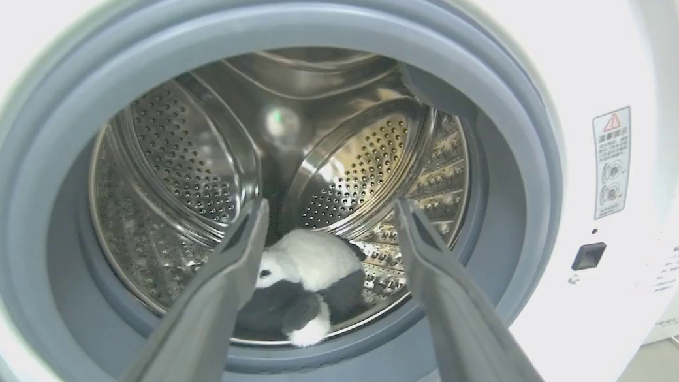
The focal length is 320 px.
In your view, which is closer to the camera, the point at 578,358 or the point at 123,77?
the point at 123,77

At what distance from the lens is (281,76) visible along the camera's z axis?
18.35 inches

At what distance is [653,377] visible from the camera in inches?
24.95

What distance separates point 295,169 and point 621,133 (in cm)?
43.0

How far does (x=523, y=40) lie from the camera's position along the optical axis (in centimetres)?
15.2

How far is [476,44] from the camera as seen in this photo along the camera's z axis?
145 millimetres

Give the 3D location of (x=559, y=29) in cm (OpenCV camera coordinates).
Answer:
(10.7, -7.9, 15.2)

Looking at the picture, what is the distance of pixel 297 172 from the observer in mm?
544

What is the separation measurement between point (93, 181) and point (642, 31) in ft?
1.16

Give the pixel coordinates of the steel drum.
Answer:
[183,157]

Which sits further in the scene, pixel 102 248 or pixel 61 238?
pixel 102 248

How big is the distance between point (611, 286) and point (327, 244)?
0.31 m

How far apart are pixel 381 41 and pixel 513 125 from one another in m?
0.09

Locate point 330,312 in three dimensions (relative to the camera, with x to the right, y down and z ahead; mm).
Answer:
(-12, 145, 381)

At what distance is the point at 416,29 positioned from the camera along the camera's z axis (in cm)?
13.7

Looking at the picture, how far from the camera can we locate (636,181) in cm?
21.0

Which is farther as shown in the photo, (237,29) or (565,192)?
(565,192)

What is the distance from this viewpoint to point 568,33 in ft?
0.50

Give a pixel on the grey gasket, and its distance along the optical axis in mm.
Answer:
(39, 157), 131 mm
